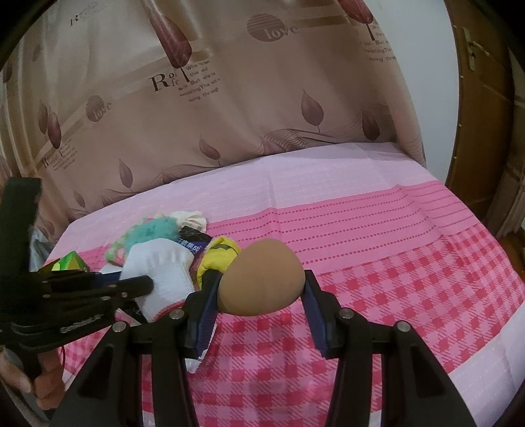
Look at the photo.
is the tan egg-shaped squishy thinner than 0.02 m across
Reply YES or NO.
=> NO
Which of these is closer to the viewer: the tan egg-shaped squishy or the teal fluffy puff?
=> The tan egg-shaped squishy is nearer the lens.
